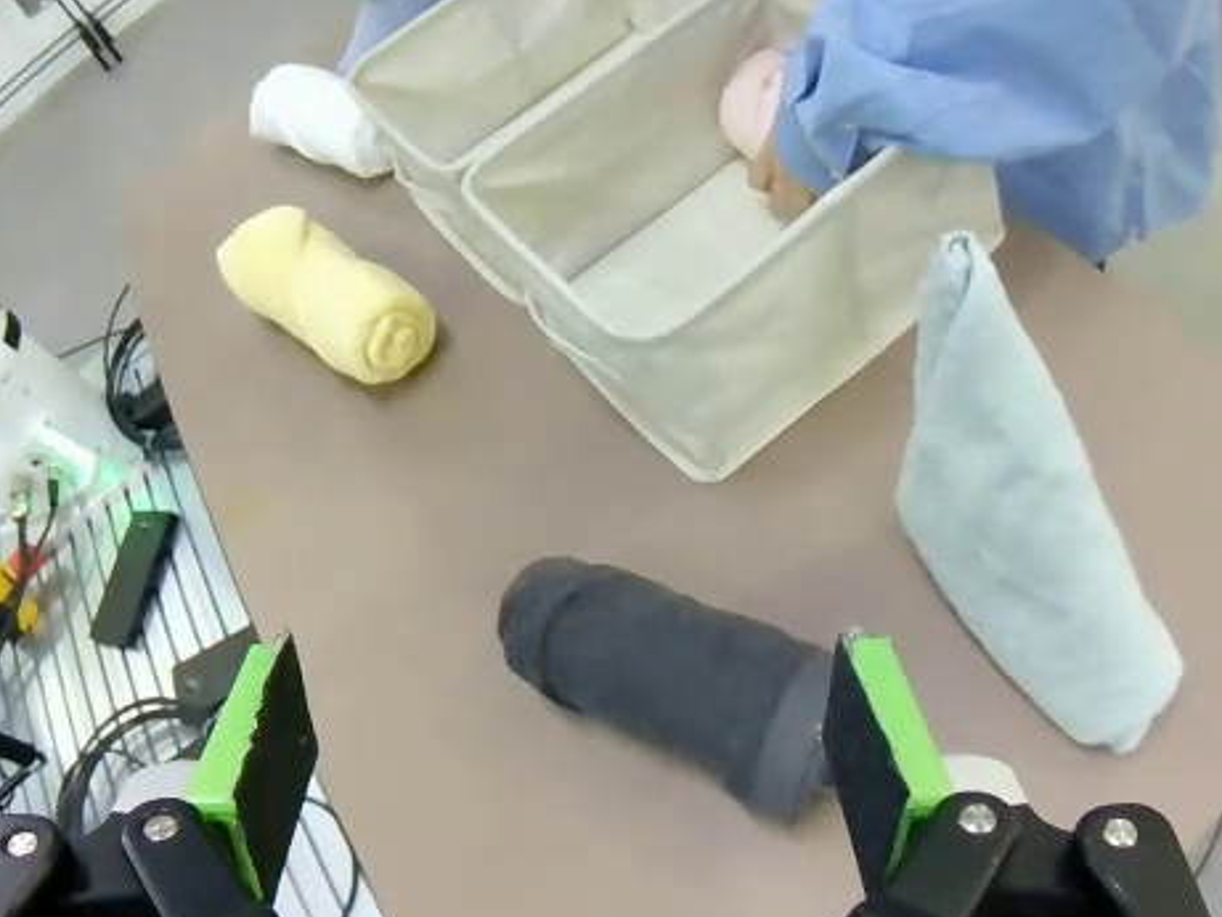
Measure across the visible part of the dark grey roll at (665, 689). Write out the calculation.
True size ≈ 7.4 cm
Edge pixels: (641, 737), (707, 606)
Apparent size = √((707 − 641)² + (737 − 606)²) = 147 px
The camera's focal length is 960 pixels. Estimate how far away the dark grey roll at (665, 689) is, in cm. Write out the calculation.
Depth = focal length × true size / apparent size = 960 × 7.4 / 147 = 48.3 cm
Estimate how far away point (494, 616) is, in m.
0.591
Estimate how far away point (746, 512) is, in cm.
56.5
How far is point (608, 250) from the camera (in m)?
0.720
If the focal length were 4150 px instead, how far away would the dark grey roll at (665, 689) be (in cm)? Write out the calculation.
Depth = focal length × true size / apparent size = 4150 × 7.4 / 147 = 208.9 cm
